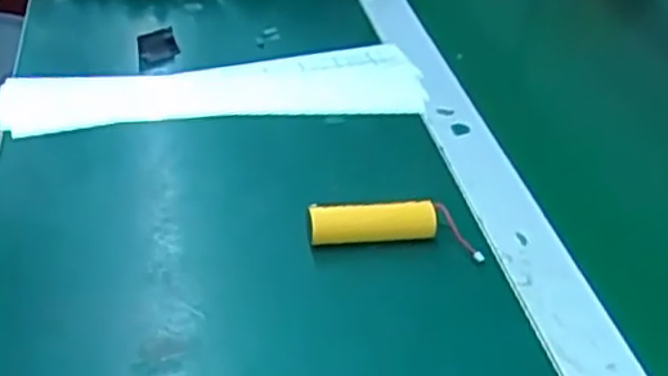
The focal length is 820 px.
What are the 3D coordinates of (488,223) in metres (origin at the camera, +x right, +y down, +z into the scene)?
(0.089, 0.021, 0.509)

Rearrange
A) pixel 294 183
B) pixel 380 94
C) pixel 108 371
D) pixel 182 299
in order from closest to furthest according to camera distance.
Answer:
pixel 108 371 < pixel 182 299 < pixel 294 183 < pixel 380 94

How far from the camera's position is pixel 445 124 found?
60.9 centimetres

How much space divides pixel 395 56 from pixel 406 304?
0.936ft

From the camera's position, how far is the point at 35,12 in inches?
28.26

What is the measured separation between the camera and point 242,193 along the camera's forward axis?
515 mm

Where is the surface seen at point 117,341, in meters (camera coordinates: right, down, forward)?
(-0.111, 0.079, 0.409)

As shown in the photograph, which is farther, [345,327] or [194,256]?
[194,256]

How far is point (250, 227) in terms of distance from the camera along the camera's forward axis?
0.49 metres

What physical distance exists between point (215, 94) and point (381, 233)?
8.52 inches

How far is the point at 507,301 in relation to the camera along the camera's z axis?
45.7cm

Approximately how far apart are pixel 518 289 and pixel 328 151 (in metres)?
0.16

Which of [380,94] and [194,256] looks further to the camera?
[380,94]

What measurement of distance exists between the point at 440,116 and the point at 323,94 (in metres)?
0.09

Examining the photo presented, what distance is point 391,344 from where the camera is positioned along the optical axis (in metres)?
0.42

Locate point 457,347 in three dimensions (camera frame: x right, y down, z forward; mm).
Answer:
(58, 78, 416)

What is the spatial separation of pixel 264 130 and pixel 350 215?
0.12 meters

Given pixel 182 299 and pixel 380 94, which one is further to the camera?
pixel 380 94

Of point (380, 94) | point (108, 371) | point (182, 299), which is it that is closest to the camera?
point (108, 371)

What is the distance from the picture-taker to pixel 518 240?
1.650 ft

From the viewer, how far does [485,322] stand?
0.44 m

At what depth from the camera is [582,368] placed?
0.42m

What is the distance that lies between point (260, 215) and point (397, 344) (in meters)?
0.13
